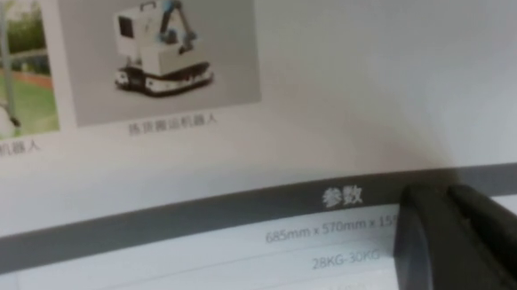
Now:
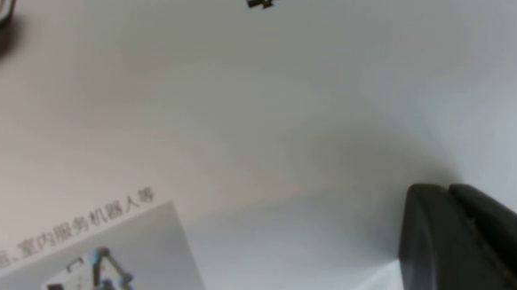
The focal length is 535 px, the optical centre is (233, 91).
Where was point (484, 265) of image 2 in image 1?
on the gripper
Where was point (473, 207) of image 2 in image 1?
on the gripper
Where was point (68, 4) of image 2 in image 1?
out of view
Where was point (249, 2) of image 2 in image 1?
out of view
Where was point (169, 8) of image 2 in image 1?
out of view
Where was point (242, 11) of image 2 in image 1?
out of view
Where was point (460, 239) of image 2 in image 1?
on the gripper
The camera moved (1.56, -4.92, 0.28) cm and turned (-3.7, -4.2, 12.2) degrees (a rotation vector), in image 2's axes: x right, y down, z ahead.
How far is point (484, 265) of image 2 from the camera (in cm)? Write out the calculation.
In image 1: it moves with the camera, so can't triangulate
Estimated depth ≈ 7.9 cm
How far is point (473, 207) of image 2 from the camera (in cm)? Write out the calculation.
In image 1: it moves with the camera, so can't triangulate
Estimated depth ≈ 9.9 cm
